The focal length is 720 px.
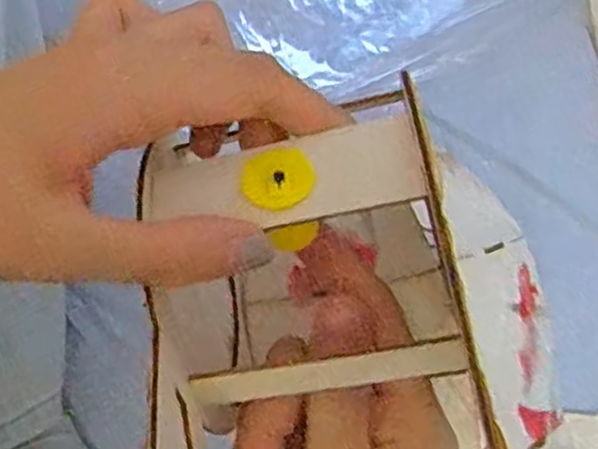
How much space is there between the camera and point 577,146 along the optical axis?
0.524m

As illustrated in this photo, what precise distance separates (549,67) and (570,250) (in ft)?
0.443

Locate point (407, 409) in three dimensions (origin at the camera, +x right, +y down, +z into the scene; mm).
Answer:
(33, 58, 239)

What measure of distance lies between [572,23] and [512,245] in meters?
0.271

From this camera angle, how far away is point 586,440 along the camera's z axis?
46.9 centimetres

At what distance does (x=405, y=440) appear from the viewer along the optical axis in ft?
0.772

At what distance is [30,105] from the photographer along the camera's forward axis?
0.207 m

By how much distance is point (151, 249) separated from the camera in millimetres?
202

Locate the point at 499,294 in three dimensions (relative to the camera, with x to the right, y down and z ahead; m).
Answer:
(0.086, 0.030, 0.332)

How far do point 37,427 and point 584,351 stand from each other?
33.6cm

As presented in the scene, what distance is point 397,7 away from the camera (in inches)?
21.25

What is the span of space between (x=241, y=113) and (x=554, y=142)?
36.4 centimetres

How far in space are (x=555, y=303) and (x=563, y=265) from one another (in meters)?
0.026

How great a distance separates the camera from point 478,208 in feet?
1.153

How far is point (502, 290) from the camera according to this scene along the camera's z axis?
33.4 centimetres

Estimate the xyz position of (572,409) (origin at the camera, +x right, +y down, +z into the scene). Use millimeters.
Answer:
(165, 112, 474)

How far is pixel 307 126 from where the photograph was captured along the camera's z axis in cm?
22.2

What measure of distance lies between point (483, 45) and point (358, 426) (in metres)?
0.374
